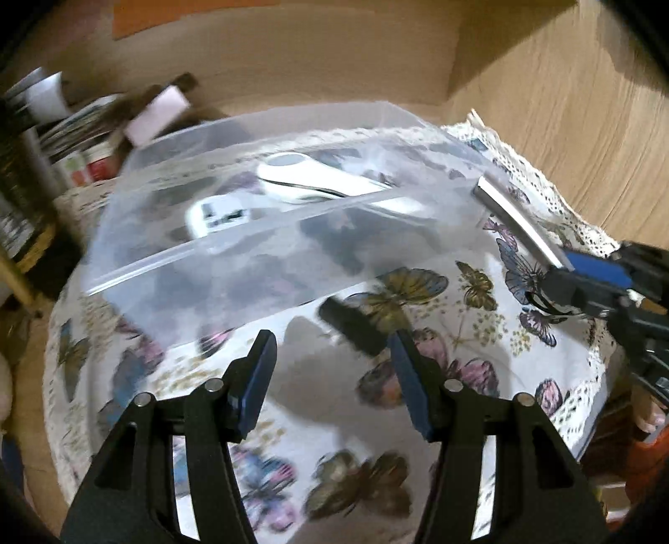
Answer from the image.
<question>Give the depth of the silver metal cylinder seen at [519, 221] relative to the camera. Answer in centimeters. Return JSON.</question>
<answer>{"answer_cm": 10.1}</answer>
<question>So how far away from us is the butterfly tablecloth seen at [343, 418] in this picture in centimeters? Return JSON.</question>
<answer>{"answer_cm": 11.7}</answer>
<question>What distance is the white adapter seen at [218, 215] from the camera at in centimeters? Return JSON.</question>
<answer>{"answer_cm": 15.1}</answer>
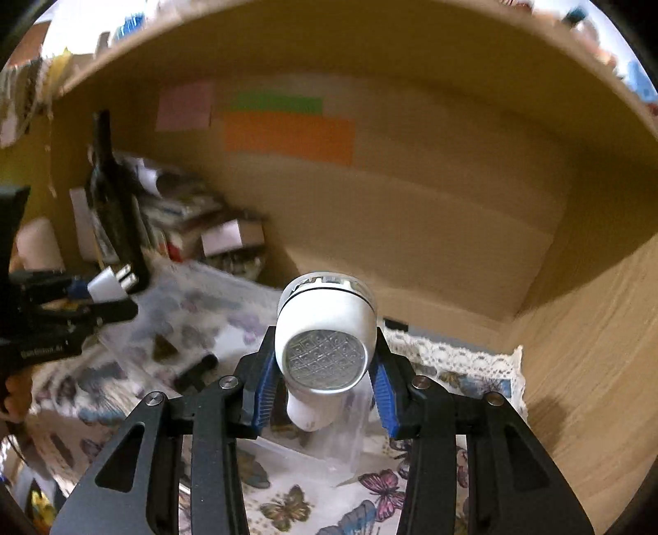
<question>Give the depth of the white lint shaver seen at [325, 345] relative to the camera. Answer in centimeters. Return JSON.</question>
<answer>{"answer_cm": 9.0}</answer>
<question>So how far away from us is pixel [288, 352] in this picture in centimeters? Return JSON.</question>
<answer>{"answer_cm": 9.0}</answer>
<question>What distance is pixel [210, 141] from the camera at in centimeters? Return JSON.</question>
<answer>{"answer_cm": 34.8}</answer>
